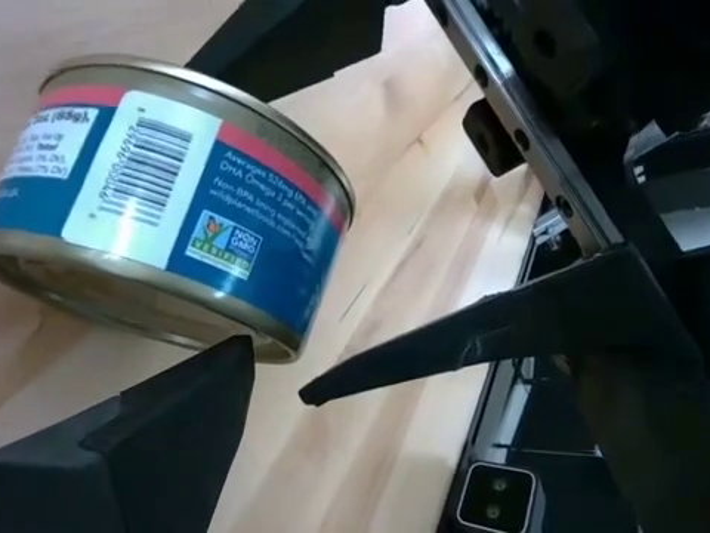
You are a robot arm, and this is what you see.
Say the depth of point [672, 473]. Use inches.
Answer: about 2.9 inches
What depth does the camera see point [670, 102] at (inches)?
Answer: about 4.0 inches
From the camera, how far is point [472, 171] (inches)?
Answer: about 16.2 inches
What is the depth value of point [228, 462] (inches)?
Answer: about 3.7 inches
